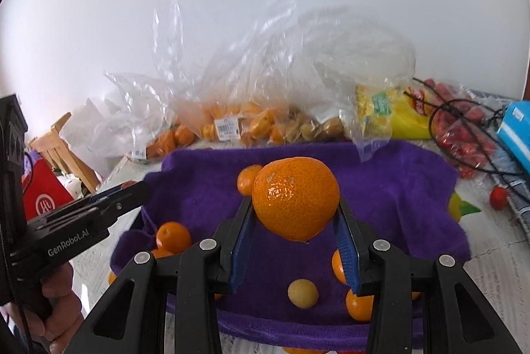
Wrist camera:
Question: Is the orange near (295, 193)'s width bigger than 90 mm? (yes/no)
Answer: no

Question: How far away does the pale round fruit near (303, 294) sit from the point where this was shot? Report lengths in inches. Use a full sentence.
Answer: From the viewpoint of this photo, the pale round fruit near (303, 294) is 5.7 in away.

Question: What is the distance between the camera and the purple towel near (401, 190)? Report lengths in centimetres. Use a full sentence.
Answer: Looking through the camera, the purple towel near (401, 190) is about 21.6 cm away.

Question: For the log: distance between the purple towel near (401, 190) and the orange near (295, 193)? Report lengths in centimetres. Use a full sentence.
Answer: As the crow flies, the purple towel near (401, 190) to the orange near (295, 193) is 16.9 cm.

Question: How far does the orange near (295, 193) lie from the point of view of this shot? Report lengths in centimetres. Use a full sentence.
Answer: The depth of the orange near (295, 193) is 9.3 cm.

